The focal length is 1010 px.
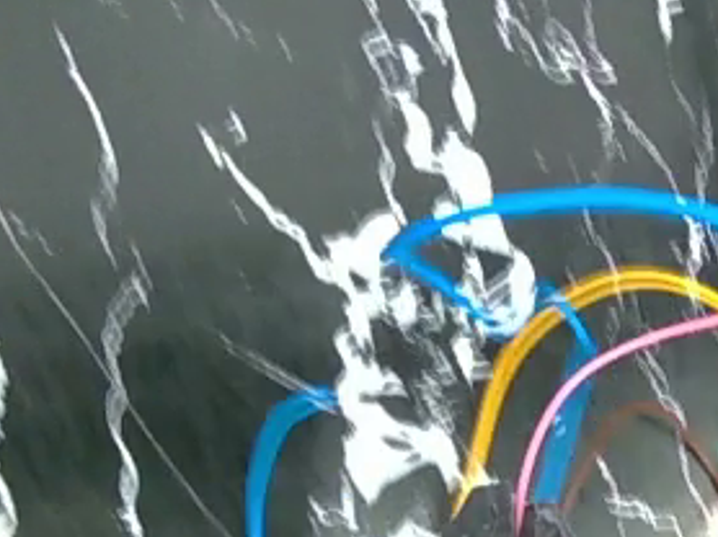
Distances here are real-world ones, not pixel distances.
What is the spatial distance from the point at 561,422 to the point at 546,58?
100 mm

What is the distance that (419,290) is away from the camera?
26.2 cm

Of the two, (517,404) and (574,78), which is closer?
(517,404)

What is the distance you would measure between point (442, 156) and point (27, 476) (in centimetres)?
12.7

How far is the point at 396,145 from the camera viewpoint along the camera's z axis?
0.269 m

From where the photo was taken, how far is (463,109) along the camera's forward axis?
27.4 cm

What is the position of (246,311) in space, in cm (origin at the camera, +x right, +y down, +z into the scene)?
(-2.6, 1.1, 25.5)

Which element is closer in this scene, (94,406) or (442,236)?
(94,406)

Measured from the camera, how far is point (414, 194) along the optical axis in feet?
0.876

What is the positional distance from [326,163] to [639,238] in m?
0.087

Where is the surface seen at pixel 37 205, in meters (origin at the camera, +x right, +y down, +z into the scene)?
(-0.073, -0.014, 0.252)

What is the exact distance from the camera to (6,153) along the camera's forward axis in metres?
0.254

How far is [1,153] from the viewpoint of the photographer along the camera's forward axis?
0.833 feet

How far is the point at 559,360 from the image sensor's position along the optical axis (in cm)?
26.4

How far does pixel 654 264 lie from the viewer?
0.897 ft

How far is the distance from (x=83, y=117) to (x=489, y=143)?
100mm

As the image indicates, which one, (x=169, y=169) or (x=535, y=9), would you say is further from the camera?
(x=535, y=9)

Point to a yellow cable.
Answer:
[613,285]
